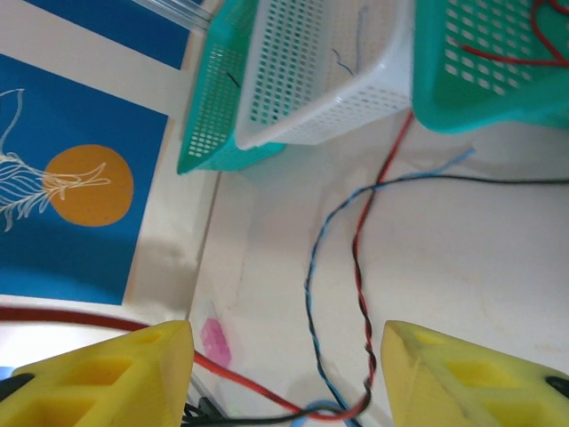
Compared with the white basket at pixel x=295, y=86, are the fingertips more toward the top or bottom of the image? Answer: bottom
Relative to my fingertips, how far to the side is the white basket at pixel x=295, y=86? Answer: 0.5 inches to the right
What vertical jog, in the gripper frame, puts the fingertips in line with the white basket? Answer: 0.5 inches up
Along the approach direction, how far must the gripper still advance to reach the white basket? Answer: ~17.4 inches
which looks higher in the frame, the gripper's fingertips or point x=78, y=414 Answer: the gripper's fingertips
